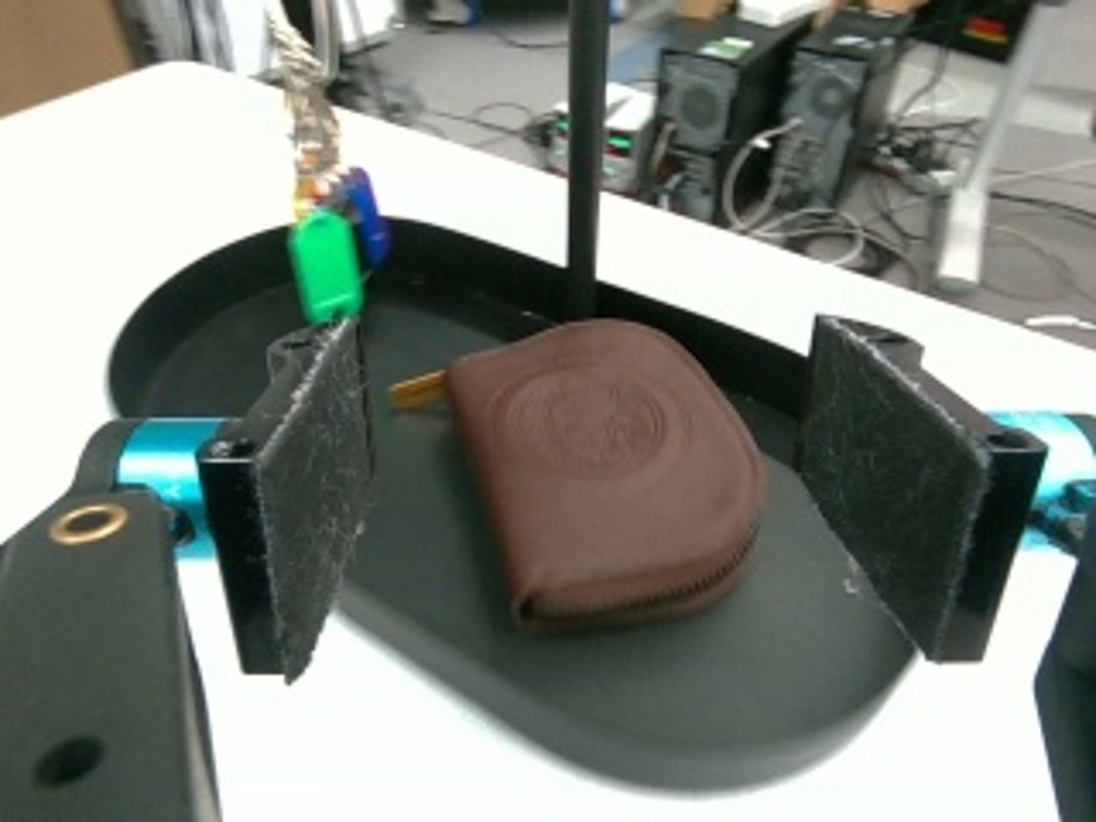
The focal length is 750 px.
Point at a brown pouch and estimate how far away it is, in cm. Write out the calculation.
Location: (614, 457)
Edges: (486, 510), (748, 432)
Apparent size = sqrt((748 - 486)^2 + (510 - 432)^2) = 273 px
Actual size: about 8.4 cm
Depth = focal length * actual size / apparent size = 750 * 8.4 / 273 = 23.1 cm
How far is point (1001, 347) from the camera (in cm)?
32.6
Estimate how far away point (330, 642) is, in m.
0.22
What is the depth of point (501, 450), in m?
0.23
